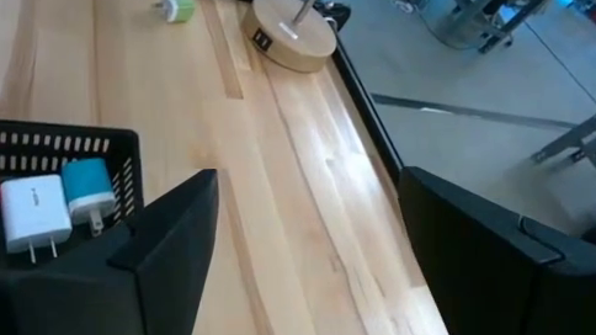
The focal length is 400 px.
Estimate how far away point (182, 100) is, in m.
0.439
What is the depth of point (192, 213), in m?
0.082
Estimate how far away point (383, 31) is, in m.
2.843
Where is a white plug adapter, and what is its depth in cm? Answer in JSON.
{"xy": [35, 216], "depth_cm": 27.2}
